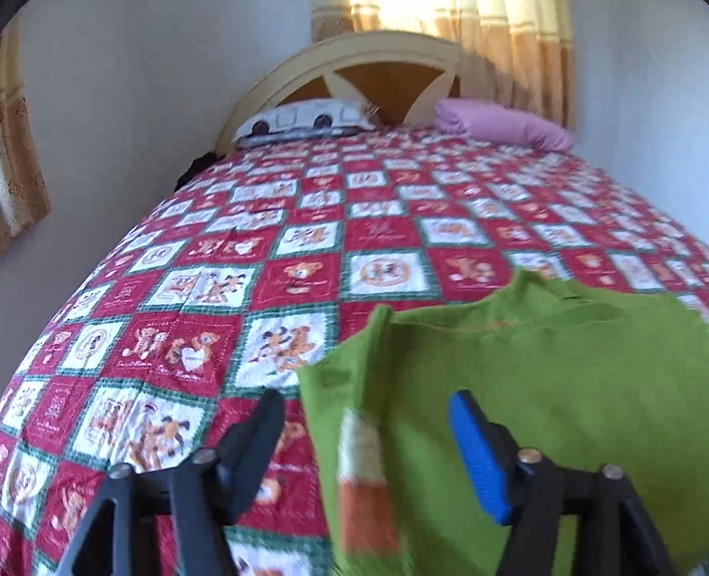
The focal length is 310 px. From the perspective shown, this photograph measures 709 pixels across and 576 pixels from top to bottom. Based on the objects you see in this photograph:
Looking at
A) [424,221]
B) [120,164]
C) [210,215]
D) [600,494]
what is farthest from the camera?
[120,164]

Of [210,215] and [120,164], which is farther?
[120,164]

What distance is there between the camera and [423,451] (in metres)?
0.148

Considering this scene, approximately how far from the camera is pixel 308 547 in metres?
0.118

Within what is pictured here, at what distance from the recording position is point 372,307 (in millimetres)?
268

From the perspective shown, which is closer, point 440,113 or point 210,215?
point 210,215

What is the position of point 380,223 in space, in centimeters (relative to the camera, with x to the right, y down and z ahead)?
(3.5, -8.7, 40.9)

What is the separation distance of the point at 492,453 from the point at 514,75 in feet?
5.980

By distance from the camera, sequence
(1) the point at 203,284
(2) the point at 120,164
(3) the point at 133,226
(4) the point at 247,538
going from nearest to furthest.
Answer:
(4) the point at 247,538
(1) the point at 203,284
(2) the point at 120,164
(3) the point at 133,226

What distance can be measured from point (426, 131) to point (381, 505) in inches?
54.77

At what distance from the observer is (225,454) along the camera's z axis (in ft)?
0.226

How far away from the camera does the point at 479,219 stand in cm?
41.8

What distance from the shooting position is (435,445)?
0.151 m

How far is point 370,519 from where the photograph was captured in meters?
0.107

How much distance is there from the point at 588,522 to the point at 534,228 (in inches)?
17.50

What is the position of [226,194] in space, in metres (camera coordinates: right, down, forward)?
(-0.287, -0.216, 0.633)

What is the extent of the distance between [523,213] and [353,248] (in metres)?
0.307

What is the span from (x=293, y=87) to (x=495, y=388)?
162.2cm

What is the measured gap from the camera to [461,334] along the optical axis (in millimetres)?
217

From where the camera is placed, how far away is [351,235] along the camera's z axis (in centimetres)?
38.6

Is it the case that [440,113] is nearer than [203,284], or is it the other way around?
[203,284]

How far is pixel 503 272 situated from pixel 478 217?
0.156 meters

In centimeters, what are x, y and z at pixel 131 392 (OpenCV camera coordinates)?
(-19.4, 8.5, 20.4)
